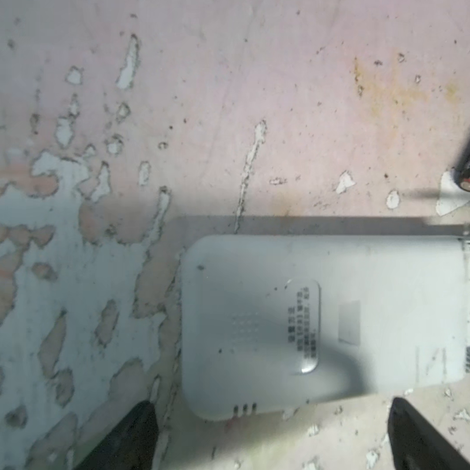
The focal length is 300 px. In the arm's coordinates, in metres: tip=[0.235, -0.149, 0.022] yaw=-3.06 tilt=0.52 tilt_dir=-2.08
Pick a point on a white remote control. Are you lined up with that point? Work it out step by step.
White remote control: at (315, 318)
Where the gripper would land: (266, 413)
Offset right in the image ~ 0.016 m
Offset up in the image ~ 0.027 m
Image right, in the arm's axes = (cos(yaw), sin(yaw)) = (cos(-3.06), sin(-3.06)) = (-0.997, -0.082)
Image up, in the arm's axes = (-sin(yaw), cos(yaw)) = (0.082, -0.997)
Move = offset right * image right + offset up * image up = 0.016 * (-0.997, -0.082) + 0.027 * (0.082, -0.997) = (-0.014, -0.028) m
New position = tip + move = (0.235, -0.149) + (-0.014, -0.028) = (0.221, -0.177) m
Distance to move = sqrt((-0.014)**2 + (-0.028)**2) = 0.031 m
Lined up (within 0.02 m)? 0.031 >= 0.02, so no
